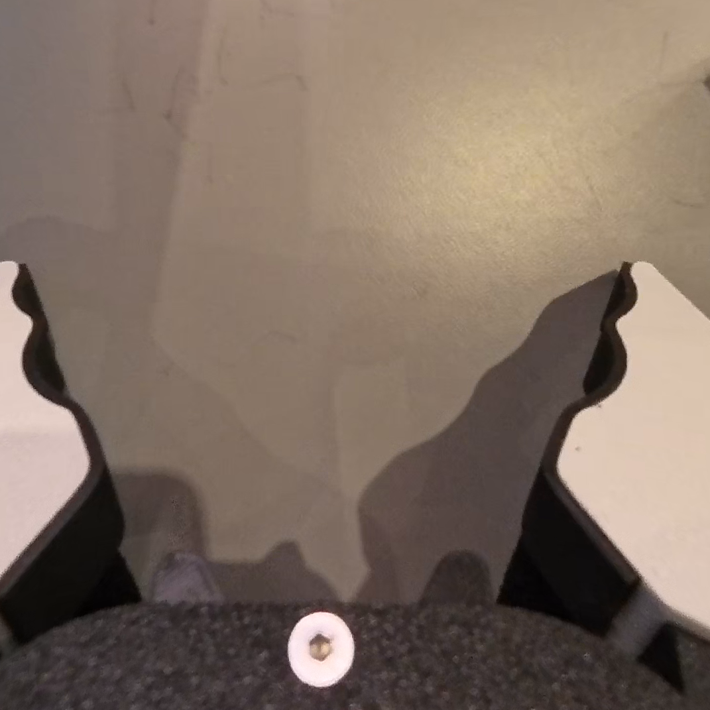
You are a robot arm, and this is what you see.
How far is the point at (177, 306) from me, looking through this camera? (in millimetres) I'd estimate 130 mm.
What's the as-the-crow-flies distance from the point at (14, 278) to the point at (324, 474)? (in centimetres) Close to 8.1 cm.
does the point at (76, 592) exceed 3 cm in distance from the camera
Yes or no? yes
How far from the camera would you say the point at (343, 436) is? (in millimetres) Around 133 mm.
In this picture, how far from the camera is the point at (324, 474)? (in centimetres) Around 13.3 cm.
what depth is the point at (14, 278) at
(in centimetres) 10.2 cm from the camera.
